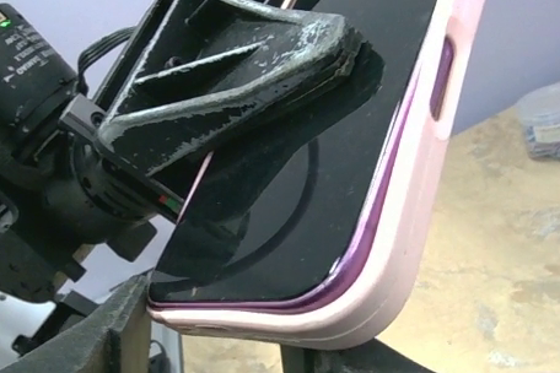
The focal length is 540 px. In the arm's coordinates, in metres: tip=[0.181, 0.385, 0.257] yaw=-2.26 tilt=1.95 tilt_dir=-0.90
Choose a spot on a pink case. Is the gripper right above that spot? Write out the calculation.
Pink case: at (346, 322)
Going straight down, the gripper lands at: (215, 286)
Error right in the image ≈ 0.033 m
Error up in the image ≈ -0.058 m
Image right, in the arm's axes = (cos(yaw), sin(yaw)) = (cos(-2.26), sin(-2.26)) = (-0.636, -0.772)
Image up, in the arm's axes = (-sin(yaw), cos(yaw)) = (0.772, -0.636)
Move = error right * image right + error up * image up = 0.033 * (-0.636, -0.772) + (-0.058) * (0.772, -0.636) = (-0.066, 0.011) m
Goal = tip + move = (0.181, 0.385) + (-0.066, 0.011) = (0.115, 0.396) m
Length of the move = sqrt((-0.066)^2 + 0.011^2) = 0.067 m
Lined up (within 0.02 m)? 0.067 >= 0.02, so no
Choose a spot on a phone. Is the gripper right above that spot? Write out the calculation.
Phone: at (289, 263)
Going straight down, the gripper lands at: (215, 286)
Error right in the image ≈ 0.028 m
Error up in the image ≈ -0.045 m (measured in the arm's xy plane; from this camera angle, the point appears above the landing spot)
Image right, in the arm's axes = (cos(yaw), sin(yaw)) = (cos(-2.26), sin(-2.26)) = (-0.636, -0.772)
Image up, in the arm's axes = (-sin(yaw), cos(yaw)) = (0.772, -0.636)
Move = error right * image right + error up * image up = 0.028 * (-0.636, -0.772) + (-0.045) * (0.772, -0.636) = (-0.053, 0.007) m
Goal = tip + move = (0.181, 0.385) + (-0.053, 0.007) = (0.128, 0.392) m
Length of the move = sqrt((-0.053)^2 + 0.007^2) = 0.053 m
Lined up (within 0.02 m)? 0.053 >= 0.02, so no
